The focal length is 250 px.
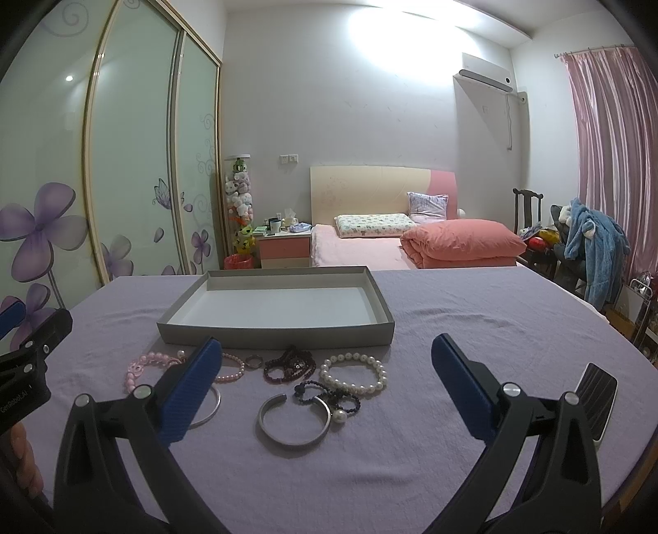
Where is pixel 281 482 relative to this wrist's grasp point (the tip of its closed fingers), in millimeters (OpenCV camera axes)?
(-37, 131, 12)

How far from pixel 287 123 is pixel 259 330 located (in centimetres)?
230.0

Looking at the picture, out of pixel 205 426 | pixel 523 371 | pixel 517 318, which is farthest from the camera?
pixel 517 318

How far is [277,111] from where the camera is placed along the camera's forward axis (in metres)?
2.026

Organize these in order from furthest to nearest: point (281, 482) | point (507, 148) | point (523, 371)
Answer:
point (507, 148) > point (523, 371) > point (281, 482)

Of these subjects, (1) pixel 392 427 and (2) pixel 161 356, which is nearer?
(1) pixel 392 427

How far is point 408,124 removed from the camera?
211.7 cm

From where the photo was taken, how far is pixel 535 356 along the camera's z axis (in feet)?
0.804

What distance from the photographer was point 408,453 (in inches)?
6.45

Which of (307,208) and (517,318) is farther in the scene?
(307,208)

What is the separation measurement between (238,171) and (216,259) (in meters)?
0.827

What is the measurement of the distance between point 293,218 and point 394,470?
2203 millimetres

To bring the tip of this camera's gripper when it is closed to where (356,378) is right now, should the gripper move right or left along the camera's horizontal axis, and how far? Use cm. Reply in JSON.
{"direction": "right", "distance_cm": 3.0}

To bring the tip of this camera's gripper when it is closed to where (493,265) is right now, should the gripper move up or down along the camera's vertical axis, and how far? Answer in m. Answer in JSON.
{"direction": "up", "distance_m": 0.053}

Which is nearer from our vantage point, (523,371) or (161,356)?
(523,371)

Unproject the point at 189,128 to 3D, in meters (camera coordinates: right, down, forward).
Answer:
(-1.050, -1.055, 1.489)

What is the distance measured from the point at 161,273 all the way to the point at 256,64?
7.023 ft

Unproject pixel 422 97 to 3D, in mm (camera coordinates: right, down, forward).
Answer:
(959, -1743, 2014)

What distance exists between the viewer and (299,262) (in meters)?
2.165

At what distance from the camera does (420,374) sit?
25.6cm

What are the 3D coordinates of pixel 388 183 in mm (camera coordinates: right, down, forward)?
(569, -795, 2250)

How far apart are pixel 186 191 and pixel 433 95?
8.177 ft

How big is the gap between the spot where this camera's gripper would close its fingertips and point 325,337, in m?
0.177

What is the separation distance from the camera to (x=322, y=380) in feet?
0.846

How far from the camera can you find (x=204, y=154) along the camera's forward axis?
182.0 cm

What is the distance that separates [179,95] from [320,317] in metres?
1.832

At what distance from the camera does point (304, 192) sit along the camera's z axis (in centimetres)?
230.5
